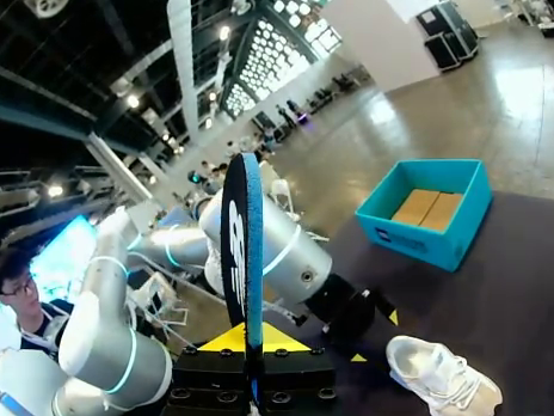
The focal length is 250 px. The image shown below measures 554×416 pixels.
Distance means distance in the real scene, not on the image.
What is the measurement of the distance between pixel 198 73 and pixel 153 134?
2.446m

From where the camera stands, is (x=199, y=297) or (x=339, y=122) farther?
(x=339, y=122)

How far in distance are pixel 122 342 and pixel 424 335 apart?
615 mm

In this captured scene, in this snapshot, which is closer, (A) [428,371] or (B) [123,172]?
(A) [428,371]

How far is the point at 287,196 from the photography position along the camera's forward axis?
99.17 inches

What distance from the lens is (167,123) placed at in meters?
7.383

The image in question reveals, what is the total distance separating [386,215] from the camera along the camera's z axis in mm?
870

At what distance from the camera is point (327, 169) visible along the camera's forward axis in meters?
4.295

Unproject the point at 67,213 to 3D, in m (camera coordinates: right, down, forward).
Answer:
(-6.057, -0.010, 5.454)

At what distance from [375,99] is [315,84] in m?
2.259

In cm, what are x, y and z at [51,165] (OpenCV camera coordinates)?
(-569.1, -128.7, 446.0)

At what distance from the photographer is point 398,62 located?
4.617 metres

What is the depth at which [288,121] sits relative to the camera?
25.146 feet

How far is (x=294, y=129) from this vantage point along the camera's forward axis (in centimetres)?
785.8

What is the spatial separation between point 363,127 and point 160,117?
6.072m

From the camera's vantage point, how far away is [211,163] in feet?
24.881

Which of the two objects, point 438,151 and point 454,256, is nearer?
point 454,256

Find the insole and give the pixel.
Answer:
(241, 238)
